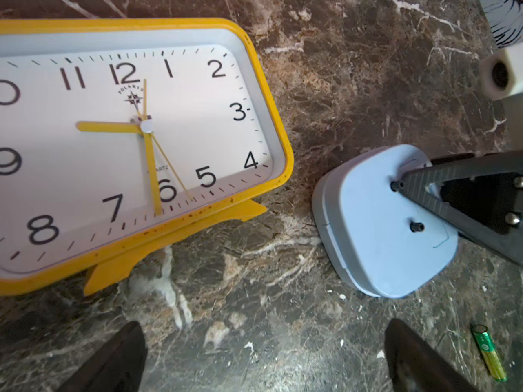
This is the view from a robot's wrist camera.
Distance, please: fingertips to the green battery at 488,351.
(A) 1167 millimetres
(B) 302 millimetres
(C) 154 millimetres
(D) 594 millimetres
B
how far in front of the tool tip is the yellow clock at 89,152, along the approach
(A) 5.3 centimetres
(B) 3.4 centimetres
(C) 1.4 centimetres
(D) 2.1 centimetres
A
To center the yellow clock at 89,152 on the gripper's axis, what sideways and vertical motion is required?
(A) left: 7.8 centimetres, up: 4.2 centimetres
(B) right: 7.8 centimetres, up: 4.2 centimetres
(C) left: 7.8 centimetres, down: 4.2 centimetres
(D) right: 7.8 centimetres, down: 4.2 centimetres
A
